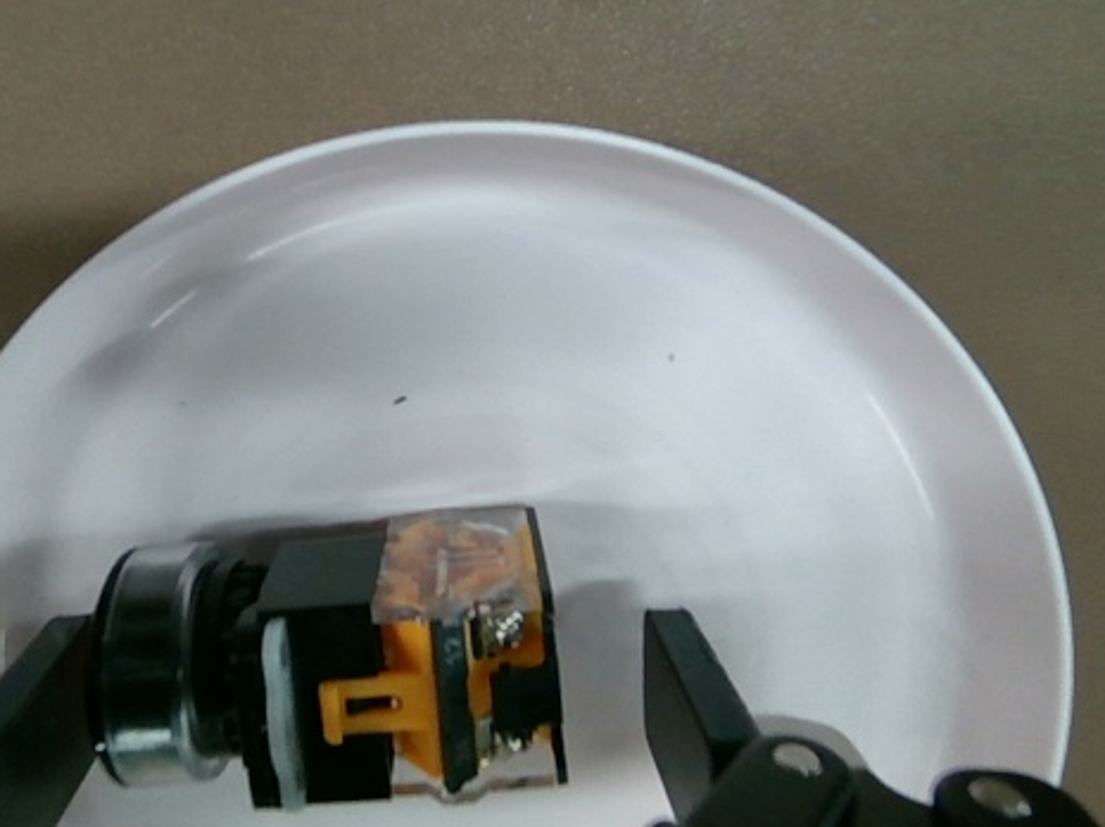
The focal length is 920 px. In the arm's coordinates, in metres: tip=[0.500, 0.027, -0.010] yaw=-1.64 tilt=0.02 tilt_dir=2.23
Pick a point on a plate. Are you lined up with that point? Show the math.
Plate: pixel (578, 324)
Spot straight below the gripper: (372, 628)
Error right in the picture ≈ 0.035 m
Error up in the picture ≈ 0.055 m
Picture right, in the arm's axes = (cos(yaw), sin(yaw)) = (cos(-1.64), sin(-1.64)) = (-0.069, -0.998)
Picture up, in the arm's axes = (-sin(yaw), cos(yaw)) = (0.998, -0.069)
Move = error right · picture right + error up · picture up = 0.035 · (-0.069, -0.998) + 0.055 · (0.998, -0.069) = (0.052, -0.039) m
Goal = tip + move = (0.500, 0.027) + (0.052, -0.039) = (0.552, -0.012) m
Length of the move = √(0.052² + (-0.039)²) = 0.065 m
Lined up (within 0.02 m)? 0.065 ≥ 0.02, so no
